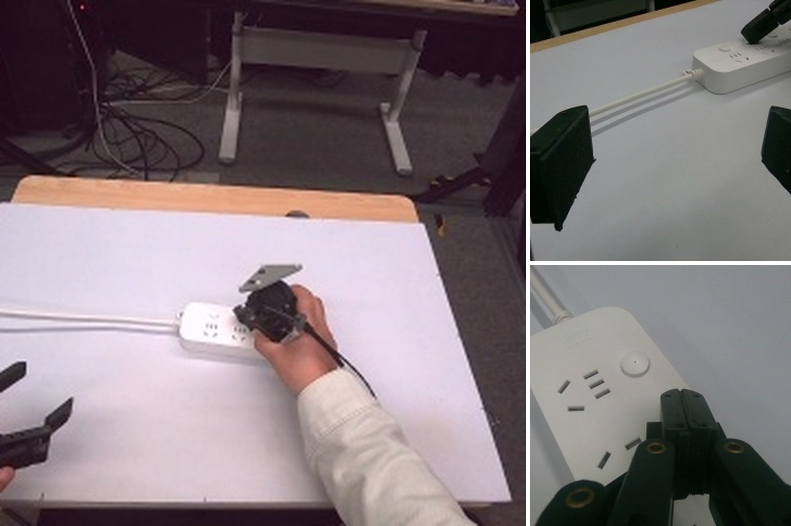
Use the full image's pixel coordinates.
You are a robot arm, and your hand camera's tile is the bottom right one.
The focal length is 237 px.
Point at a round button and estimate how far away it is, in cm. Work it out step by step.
Pixel: (635, 365)
Edge pixels: (620, 364), (648, 364)
Span in the image = 648 - 620 = 28 px
Physical span ≈ 1.5 cm
Distance from the camera = focal length · physical span / span in the image = 237 · 1.5 / 28 = 12.7 cm
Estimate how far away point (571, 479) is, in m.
0.13
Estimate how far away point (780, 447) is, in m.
0.14
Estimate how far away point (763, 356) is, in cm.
17.2
